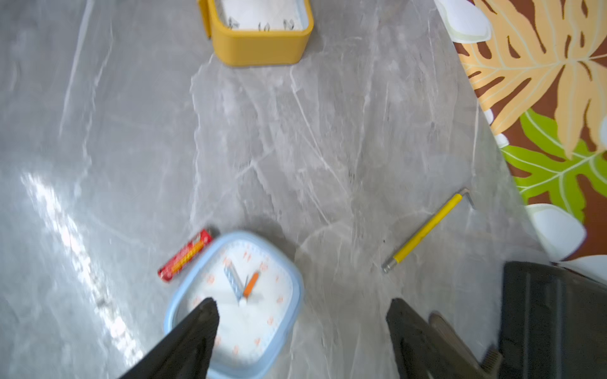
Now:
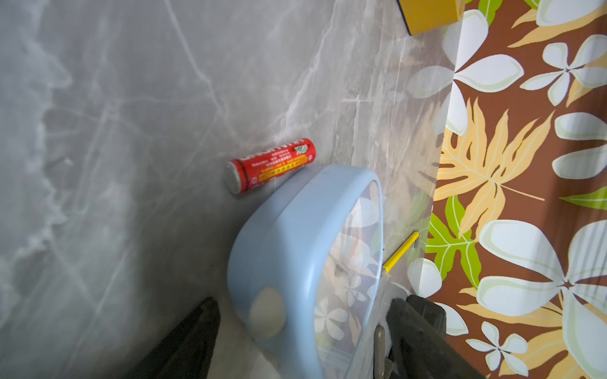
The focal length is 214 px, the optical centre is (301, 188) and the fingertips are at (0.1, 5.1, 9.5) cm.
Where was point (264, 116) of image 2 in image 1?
[175, 233]
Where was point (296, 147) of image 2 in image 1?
[193, 241]
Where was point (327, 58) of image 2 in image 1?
[206, 169]
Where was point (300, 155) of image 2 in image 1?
[196, 244]
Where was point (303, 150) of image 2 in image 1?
[197, 240]
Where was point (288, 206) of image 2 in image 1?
[179, 284]
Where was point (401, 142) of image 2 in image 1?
[347, 139]
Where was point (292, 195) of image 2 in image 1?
[185, 278]
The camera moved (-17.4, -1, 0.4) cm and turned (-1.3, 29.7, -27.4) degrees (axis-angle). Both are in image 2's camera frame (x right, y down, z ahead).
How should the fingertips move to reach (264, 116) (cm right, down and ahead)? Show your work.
In image 1: (175, 233)
Lens distortion: small
Corrected for the turn = (175, 233) rotated by (1.3, -29.7, 27.4) degrees = (-82, 109)
Parallax in x = -82 - 264 = -346 px
Pixels from centre = -82 - 301 = -383 px
Depth = (focal length * move right - pixels from centre * move ahead) / parallax = (214 * (-17.4) - (-383) * 0.4) / (-346) = (-3723.6 - (-153.2)) / (-346) = -3570.4 / (-346) = 10.3 cm
Right of the camera ~ -1.8 cm
Down from the camera ~ -3.3 cm
From the fingertips = (right, down, depth) - fingertips = (-1.8, -3.3, 10.3) - (0.1, 5.1, 9.5) = (-1.9, -8.4, 0.8) cm
Would the fingertips close on that exact spot? no
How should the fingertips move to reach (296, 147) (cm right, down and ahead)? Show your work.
In image 1: (193, 241)
Lens distortion: small
Corrected for the turn = (193, 241) rotated by (1.3, -29.7, 27.4) degrees = (-41, 139)
Parallax in x = -41 - 296 = -337 px
Pixels from centre = -41 - 301 = -342 px
Depth = (focal length * move right - pixels from centre * move ahead) / parallax = (214 * (-17.4) - (-342) * 0.4) / (-337) = (-3723.6 - (-136.8)) / (-337) = -3586.8 / (-337) = 10.6 cm
Right of the camera = (x - centre x) * depth / focal length = (296 - 301) * 10.6 / 214 = -0.2 cm
Down from the camera = (y - centre y) * depth / focal length = (147 - 188) * 10.6 / 214 = -2.0 cm
From the fingertips = (right, down, depth) - fingertips = (-0.2, -2.0, 10.6) - (0.1, 5.1, 9.5) = (-0.3, -7.1, 1.1) cm
Would the fingertips close on that exact spot? no
